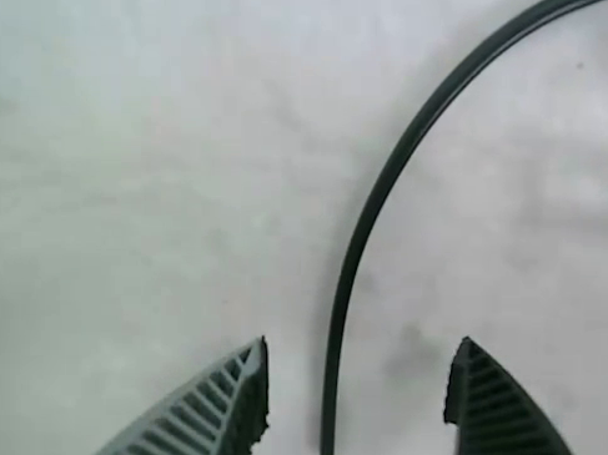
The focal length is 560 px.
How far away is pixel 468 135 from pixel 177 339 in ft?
0.261

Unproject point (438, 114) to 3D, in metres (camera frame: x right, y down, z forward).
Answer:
(0.027, -0.023, 0.116)

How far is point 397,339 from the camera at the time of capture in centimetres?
12.8

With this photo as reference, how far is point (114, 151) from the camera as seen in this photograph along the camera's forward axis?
124 millimetres

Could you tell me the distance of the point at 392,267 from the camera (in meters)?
0.125

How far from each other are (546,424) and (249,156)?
0.077 meters

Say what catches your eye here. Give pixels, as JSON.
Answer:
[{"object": "black cable", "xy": [401, 157]}]

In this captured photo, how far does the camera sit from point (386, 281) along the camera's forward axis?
0.126 m

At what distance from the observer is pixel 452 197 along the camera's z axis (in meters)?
0.121

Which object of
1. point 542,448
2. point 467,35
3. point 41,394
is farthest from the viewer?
point 41,394

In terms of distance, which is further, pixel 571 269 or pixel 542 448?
pixel 571 269

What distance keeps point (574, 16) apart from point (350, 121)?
0.048m

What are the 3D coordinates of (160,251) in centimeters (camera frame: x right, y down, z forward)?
(-3.3, 0.5, 12.8)

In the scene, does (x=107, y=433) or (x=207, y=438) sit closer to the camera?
(x=207, y=438)

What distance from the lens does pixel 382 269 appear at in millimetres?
125

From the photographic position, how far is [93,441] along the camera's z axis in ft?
0.455

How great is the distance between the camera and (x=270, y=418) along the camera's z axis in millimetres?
134

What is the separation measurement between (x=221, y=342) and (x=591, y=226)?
85 mm
